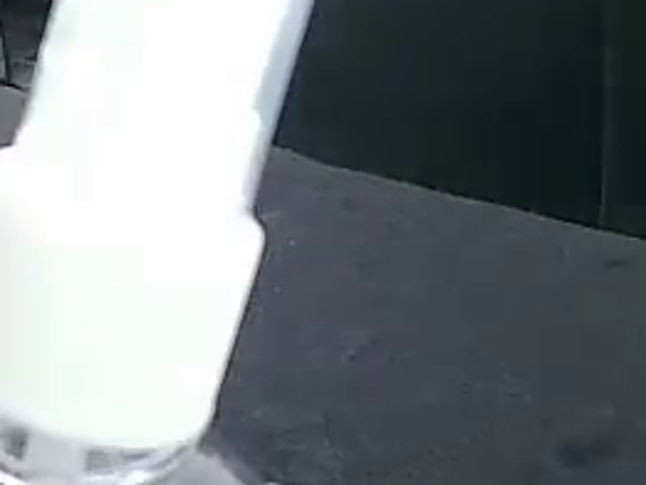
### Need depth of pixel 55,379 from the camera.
0.092 meters

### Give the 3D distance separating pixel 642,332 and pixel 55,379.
0.336 meters

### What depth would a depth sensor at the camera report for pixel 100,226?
0.091 meters

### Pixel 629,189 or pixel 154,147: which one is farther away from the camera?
Pixel 629,189

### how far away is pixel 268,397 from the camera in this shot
0.372 meters

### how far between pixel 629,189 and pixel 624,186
0.003 meters

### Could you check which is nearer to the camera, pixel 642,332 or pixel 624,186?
Pixel 642,332

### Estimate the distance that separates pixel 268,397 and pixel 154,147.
0.287 meters

